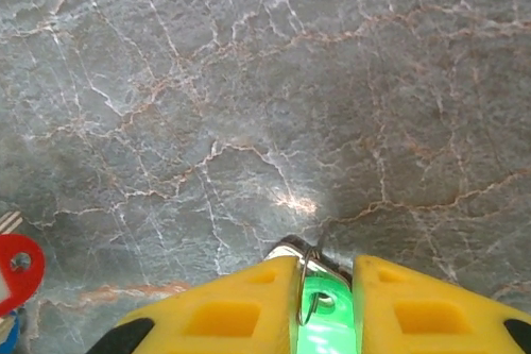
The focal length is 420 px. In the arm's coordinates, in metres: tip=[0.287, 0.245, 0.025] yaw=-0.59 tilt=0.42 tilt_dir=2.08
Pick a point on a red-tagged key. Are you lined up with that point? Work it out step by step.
Red-tagged key: at (14, 262)
Where the gripper would land: (341, 252)
Offset right in the picture ≈ -0.099 m
Offset up in the picture ≈ -0.017 m
Picture right, in the arm's axes = (cos(yaw), sin(yaw)) = (cos(-0.59), sin(-0.59)) = (0.831, -0.556)
Picture up, in the arm's axes = (-sin(yaw), cos(yaw)) = (0.556, 0.831)
Move = offset right × picture right + offset up × picture up = -0.099 × (0.831, -0.556) + (-0.017) × (0.556, 0.831) = (-0.092, 0.041) m
Target = tip + move = (0.287, 0.245) + (-0.092, 0.041) = (0.195, 0.286) m
Distance to move = √((-0.092)² + 0.041²) = 0.101 m
Lined up (within 0.02 m)? 0.101 ≥ 0.02, so no
